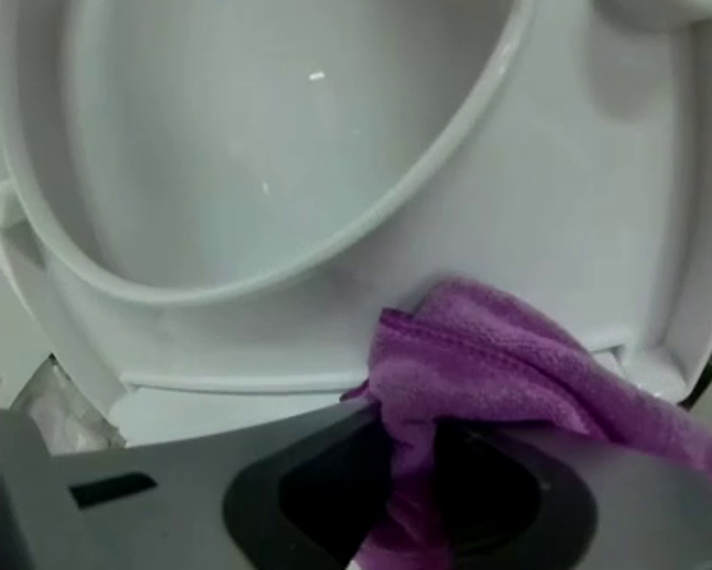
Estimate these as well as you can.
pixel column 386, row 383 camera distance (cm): 10
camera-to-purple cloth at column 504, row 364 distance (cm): 9
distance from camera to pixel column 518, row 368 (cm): 8
